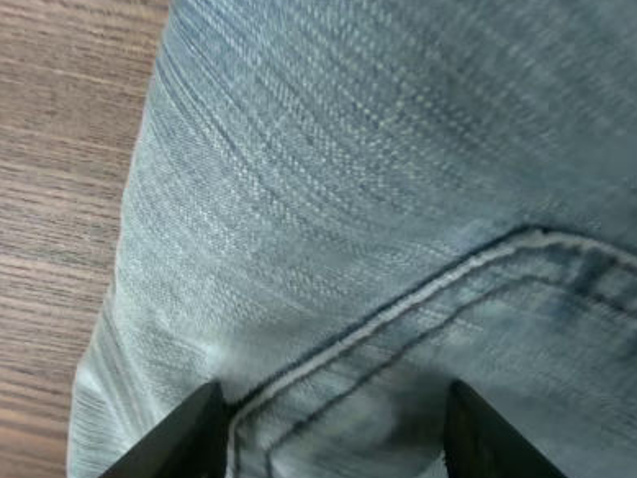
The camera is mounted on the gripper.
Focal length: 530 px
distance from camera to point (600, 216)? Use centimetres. About 11.5 centimetres from the camera.
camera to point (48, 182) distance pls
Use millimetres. Point (48, 182) sits about 128 millimetres away.
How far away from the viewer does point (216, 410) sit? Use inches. Point (216, 410) sits about 3.5 inches away.
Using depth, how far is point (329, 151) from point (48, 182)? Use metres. About 0.069 metres.
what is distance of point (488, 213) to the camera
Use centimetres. The depth is 11.5 centimetres.
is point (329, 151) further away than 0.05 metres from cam Yes.
